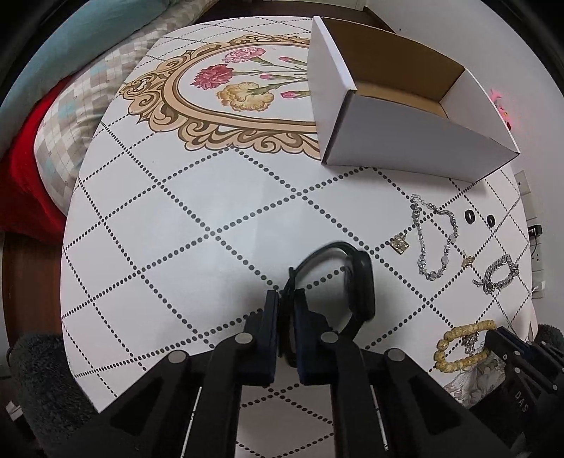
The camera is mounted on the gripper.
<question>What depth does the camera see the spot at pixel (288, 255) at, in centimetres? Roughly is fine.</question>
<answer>approx. 14 centimetres</answer>
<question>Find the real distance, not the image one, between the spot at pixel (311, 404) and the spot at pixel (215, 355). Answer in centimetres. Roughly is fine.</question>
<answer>approx. 10 centimetres</answer>
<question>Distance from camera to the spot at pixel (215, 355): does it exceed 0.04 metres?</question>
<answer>yep</answer>
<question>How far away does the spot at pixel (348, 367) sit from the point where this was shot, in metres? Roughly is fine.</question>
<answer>approx. 0.06 metres</answer>
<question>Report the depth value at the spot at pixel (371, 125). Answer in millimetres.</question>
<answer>approx. 104 millimetres</answer>
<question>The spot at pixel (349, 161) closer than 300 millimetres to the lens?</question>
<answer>yep</answer>
